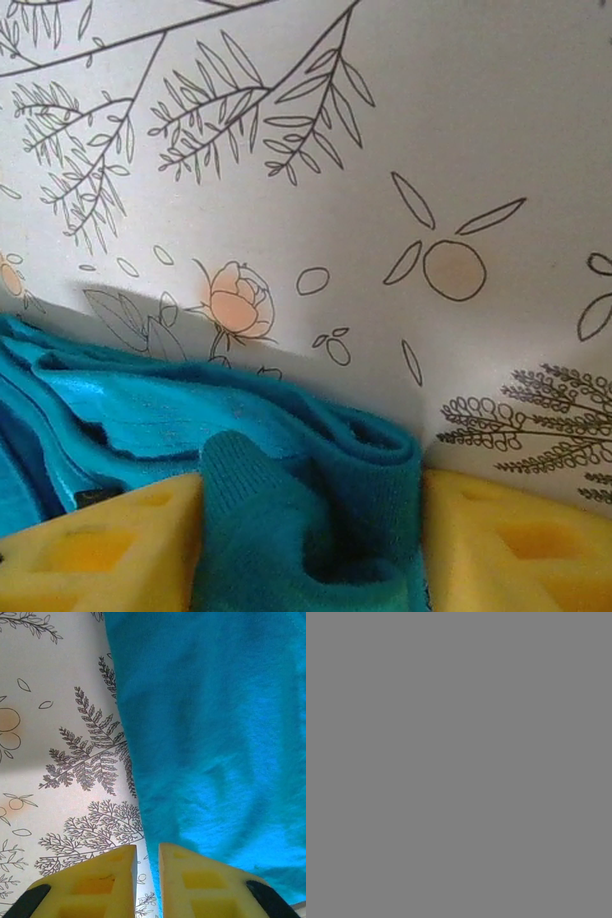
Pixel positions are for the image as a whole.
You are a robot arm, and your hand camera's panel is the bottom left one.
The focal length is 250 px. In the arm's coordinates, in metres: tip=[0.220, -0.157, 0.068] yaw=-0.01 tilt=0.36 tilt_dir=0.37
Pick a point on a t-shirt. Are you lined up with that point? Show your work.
T-shirt: at (224, 726)
Spot straight below the gripper: (115, 797)
Offset right in the image ≈ 0.057 m
Offset up in the image ≈ 0.040 m
Image right, in the arm's axes = (cos(yaw), sin(yaw)) = (cos(-0.01), sin(-0.01)) = (1.000, -0.010)
Image up, in the arm's axes = (-sin(yaw), cos(yaw)) = (0.010, 1.000)
Move = offset right · image right + offset up · image up = 0.057 · (1.000, -0.010) + 0.040 · (0.010, 1.000) = (0.057, 0.039) m
Target = tip + move = (0.220, -0.157) + (0.057, 0.039) = (0.277, -0.118) m
Length of the move = √(0.057² + 0.039²) = 0.069 m
Lined up (within 0.02 m)? 0.069 ≥ 0.02, so no
